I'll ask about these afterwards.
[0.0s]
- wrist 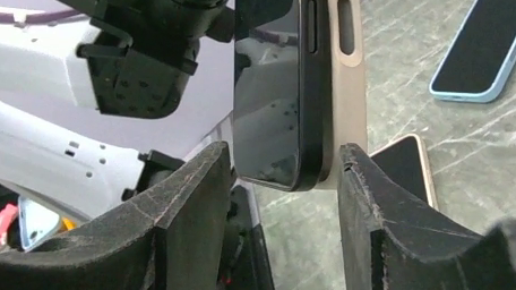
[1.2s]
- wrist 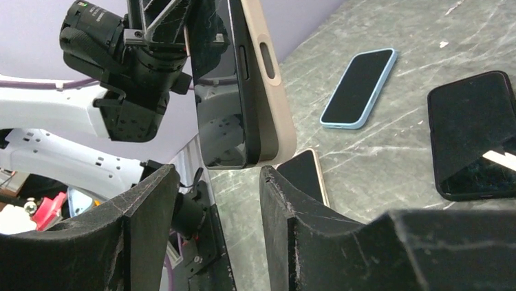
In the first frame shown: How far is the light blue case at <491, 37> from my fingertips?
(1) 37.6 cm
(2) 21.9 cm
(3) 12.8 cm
(1) 37.6 cm
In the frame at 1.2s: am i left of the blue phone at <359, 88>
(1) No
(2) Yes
(2) Yes
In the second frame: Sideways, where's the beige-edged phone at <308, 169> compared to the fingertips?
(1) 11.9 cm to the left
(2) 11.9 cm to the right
(2) 11.9 cm to the right
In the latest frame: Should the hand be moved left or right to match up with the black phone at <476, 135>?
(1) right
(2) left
(1) right
